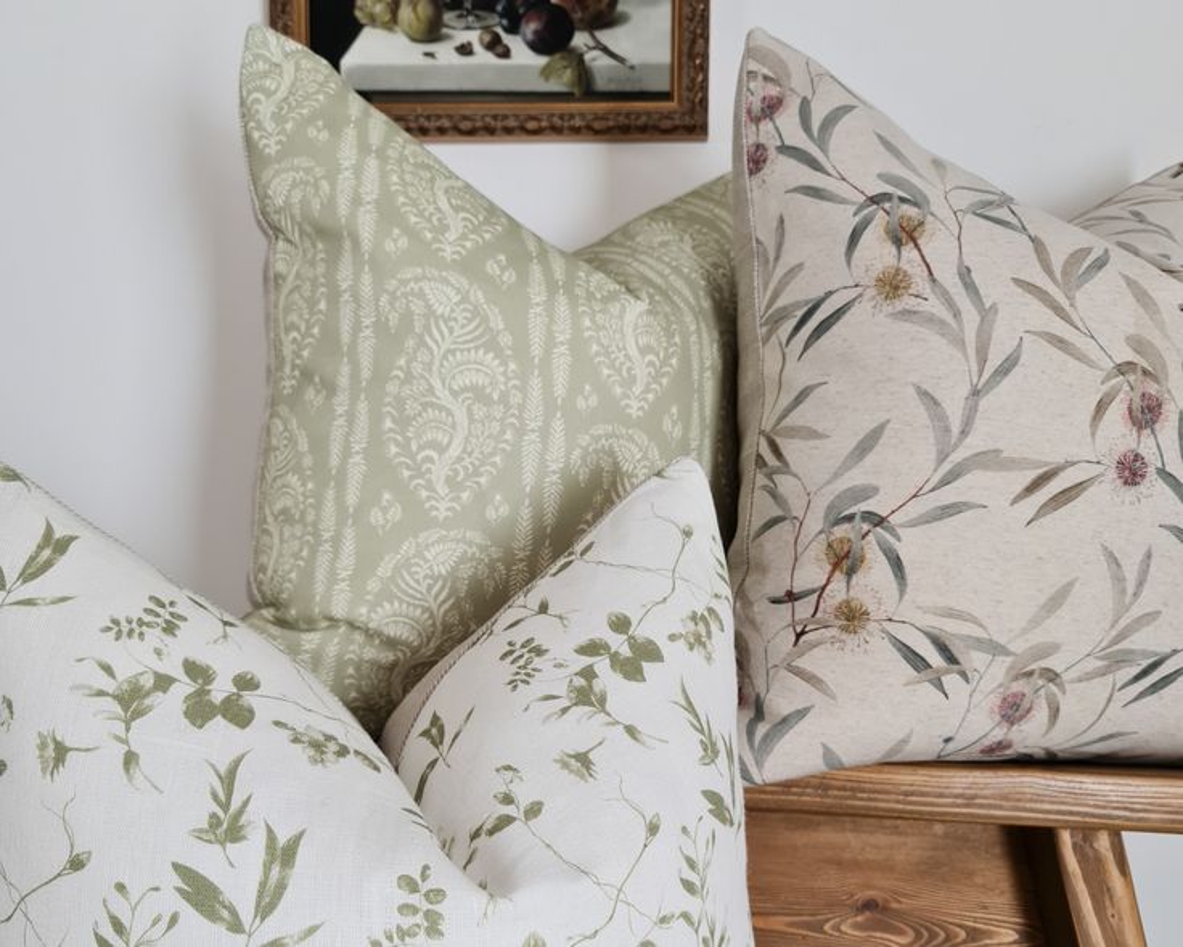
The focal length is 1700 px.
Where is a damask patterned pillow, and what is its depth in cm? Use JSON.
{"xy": [449, 380], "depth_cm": 109.1}
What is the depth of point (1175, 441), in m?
1.072
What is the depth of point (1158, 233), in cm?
116.4
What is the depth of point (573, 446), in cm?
111.1
